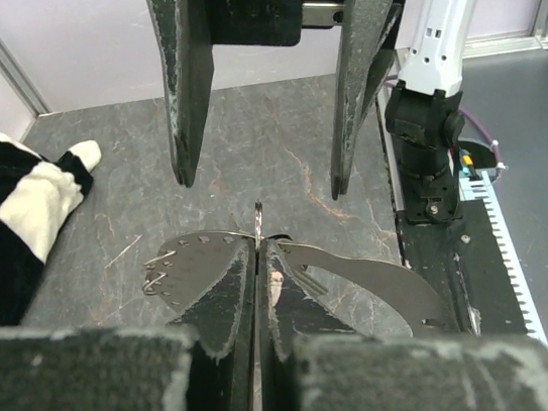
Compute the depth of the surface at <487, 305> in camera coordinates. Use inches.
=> Somewhere near 19 in.
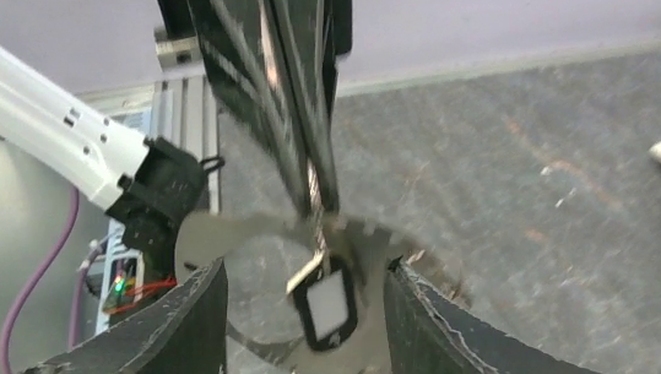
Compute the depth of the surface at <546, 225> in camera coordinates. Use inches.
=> Somewhere near 23 in.
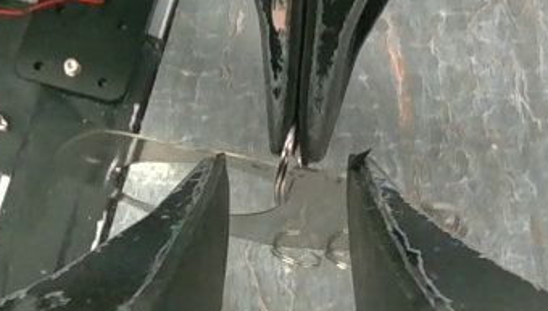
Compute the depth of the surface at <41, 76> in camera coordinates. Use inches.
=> Somewhere near 17 in.
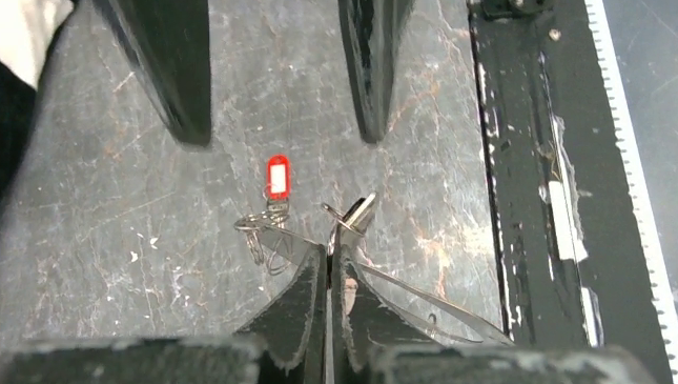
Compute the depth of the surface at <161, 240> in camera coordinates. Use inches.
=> Somewhere near 18 in.
